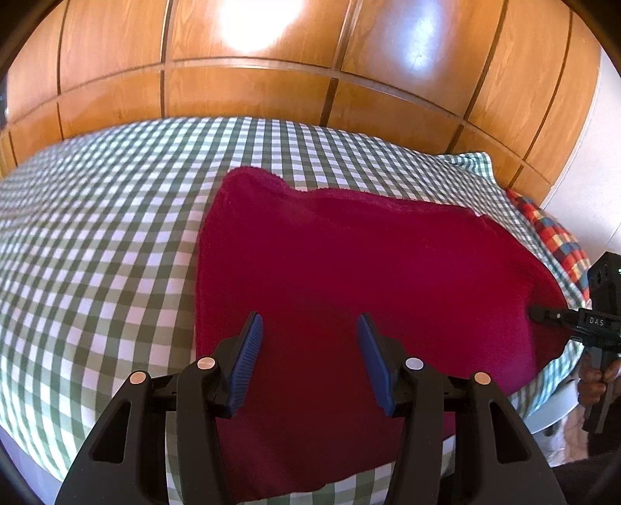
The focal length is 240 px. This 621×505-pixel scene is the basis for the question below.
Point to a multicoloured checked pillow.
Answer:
[555, 237]

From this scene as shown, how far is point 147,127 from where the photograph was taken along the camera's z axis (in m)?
0.35

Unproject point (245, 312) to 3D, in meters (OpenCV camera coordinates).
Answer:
(-0.042, 0.034, 0.150)

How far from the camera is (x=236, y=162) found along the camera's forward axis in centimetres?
30.9

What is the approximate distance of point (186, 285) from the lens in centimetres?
17.5

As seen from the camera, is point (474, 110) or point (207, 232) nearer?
point (207, 232)

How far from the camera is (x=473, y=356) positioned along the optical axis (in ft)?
0.52

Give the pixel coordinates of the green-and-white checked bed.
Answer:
(97, 241)

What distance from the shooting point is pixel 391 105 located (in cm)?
47.8

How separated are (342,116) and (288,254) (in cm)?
46.5

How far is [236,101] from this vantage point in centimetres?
43.6

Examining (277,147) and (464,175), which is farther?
(464,175)

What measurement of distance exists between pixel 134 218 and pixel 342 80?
493mm

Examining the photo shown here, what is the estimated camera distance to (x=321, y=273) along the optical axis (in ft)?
0.60

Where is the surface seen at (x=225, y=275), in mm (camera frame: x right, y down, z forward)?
(-61, 12, 164)

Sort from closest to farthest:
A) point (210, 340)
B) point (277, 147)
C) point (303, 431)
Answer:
point (303, 431) → point (210, 340) → point (277, 147)

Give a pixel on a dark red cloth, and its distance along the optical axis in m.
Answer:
[361,272], 0.193 m

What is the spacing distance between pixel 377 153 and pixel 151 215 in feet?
1.32

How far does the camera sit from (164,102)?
392 mm

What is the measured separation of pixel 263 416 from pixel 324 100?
0.57 m
